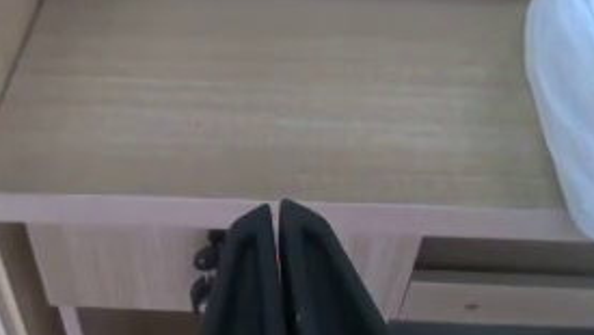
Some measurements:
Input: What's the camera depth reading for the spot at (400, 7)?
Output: around 674 mm
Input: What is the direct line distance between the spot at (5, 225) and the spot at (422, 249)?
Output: around 326 mm
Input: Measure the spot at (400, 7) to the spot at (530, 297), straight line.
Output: around 279 mm
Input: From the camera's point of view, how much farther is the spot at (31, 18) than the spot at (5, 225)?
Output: around 94 mm
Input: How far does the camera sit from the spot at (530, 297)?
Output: around 594 mm
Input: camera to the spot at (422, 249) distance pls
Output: around 571 mm
